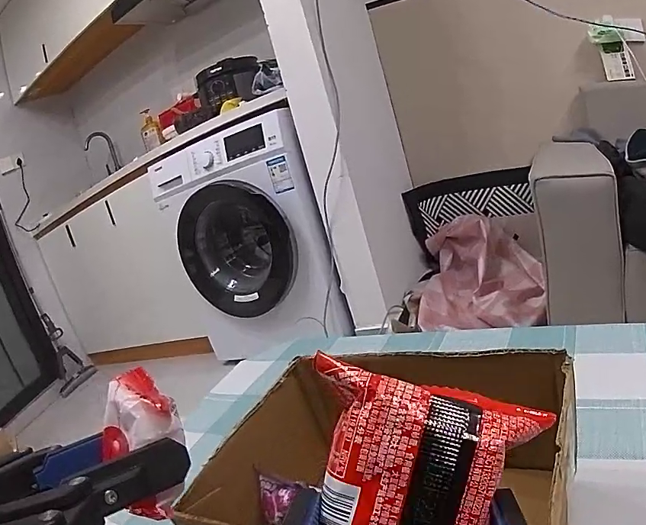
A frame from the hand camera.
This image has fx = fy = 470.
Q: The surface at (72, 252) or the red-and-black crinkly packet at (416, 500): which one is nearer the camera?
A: the red-and-black crinkly packet at (416, 500)
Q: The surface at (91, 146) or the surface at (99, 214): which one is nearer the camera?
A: the surface at (99, 214)
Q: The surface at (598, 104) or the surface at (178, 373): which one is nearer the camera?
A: the surface at (598, 104)
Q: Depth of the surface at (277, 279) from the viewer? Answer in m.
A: 2.03 metres
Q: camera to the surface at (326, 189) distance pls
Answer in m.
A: 1.95 metres
